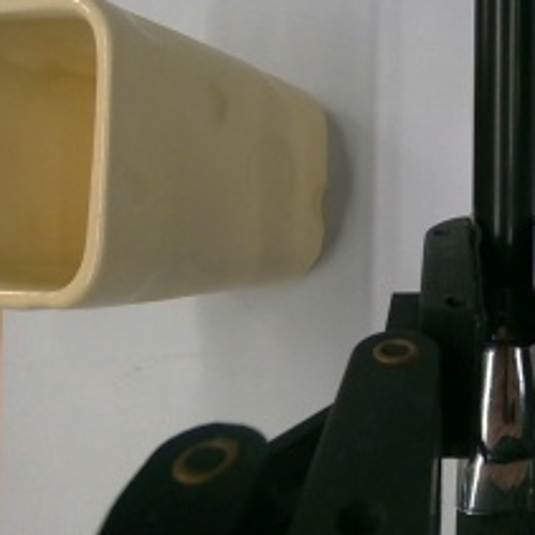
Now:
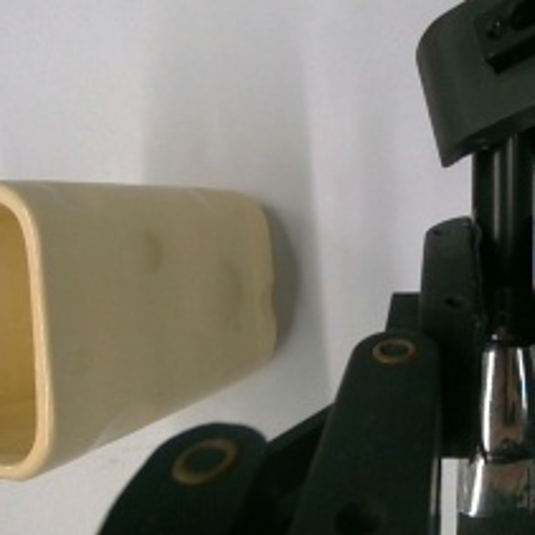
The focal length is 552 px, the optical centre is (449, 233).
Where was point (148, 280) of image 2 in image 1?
[210, 132]
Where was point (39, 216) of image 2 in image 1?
[115, 32]
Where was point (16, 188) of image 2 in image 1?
[95, 1]
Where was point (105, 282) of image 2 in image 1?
[169, 118]
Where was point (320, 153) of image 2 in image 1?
[389, 56]
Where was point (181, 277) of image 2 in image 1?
[241, 143]
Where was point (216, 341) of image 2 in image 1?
[267, 223]
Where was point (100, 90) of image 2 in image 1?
out of view
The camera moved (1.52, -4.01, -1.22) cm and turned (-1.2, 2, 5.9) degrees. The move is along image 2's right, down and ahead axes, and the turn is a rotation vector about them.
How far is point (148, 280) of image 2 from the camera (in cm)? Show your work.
Same point in image 1: (210, 132)
Lens distortion: small
Corrected for the turn = (210, 132) rotated by (1.2, -2, -5.9) degrees = (176, 145)
Parallax in y = 145 - 280 = -135 px
Pixels from centre = 145 - 233 = -88 px
Depth = (focal length * move down - pixels from centre * move ahead) / parallax = (552 * (-4.01) - (-88) * (-1.22)) / (-135) = (-2213.52 - 107.36) / (-135) = -2320.88 / (-135) = 17.2 cm
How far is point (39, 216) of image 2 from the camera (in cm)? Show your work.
Same point in image 1: (115, 32)
Lens distortion: too large to triangulate
Depth by eye ≈ 14.3 cm
